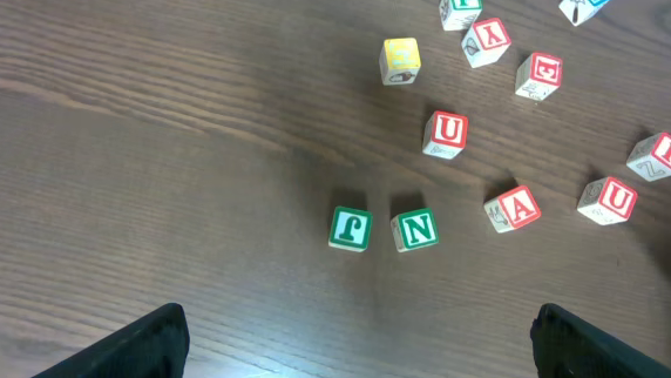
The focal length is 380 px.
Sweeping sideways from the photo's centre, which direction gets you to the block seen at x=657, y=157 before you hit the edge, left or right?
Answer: right
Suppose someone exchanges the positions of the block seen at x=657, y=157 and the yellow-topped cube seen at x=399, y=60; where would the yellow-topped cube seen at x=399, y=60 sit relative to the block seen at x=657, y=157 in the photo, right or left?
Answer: right
